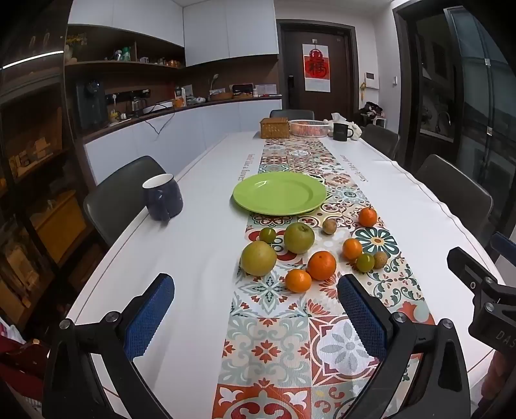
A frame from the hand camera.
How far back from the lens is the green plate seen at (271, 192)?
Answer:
48.3 centimeters
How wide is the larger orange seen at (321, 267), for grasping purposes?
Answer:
4.1 centimeters
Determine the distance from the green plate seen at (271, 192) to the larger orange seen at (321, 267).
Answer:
26.9 centimeters
